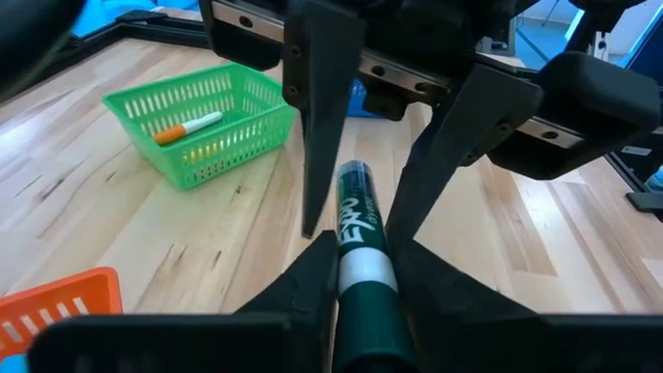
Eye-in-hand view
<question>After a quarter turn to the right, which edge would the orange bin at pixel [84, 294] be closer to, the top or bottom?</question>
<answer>Top</answer>
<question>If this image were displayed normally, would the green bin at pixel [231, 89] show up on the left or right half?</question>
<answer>Left</answer>
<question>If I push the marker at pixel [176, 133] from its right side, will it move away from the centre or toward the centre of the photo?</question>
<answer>Away from the centre</answer>
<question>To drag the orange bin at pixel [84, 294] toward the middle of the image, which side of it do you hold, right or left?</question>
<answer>Right</answer>
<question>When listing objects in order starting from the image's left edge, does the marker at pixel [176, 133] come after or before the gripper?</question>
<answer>Before</answer>
